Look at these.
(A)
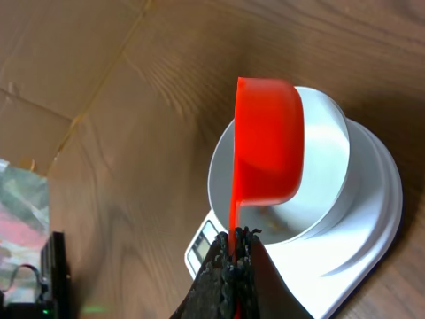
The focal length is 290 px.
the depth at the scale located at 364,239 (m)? Around 0.187m.
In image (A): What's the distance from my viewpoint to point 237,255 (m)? Around 0.084m.
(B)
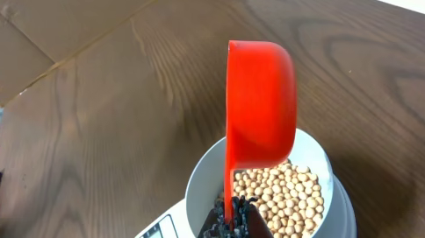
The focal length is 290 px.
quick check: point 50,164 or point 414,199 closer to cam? Point 414,199.
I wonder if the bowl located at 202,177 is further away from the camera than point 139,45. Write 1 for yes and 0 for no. 0
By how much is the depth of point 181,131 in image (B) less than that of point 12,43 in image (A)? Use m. 0.319m.
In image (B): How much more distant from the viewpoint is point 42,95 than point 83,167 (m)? Around 0.299m.
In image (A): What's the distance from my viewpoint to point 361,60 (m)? Around 0.278m.
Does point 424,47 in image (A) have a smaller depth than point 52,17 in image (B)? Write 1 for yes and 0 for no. 1
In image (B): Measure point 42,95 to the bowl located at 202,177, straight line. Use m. Around 0.705m.
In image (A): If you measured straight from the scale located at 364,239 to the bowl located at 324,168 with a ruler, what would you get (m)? Around 0.059m.
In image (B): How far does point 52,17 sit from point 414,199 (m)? Around 0.913m.
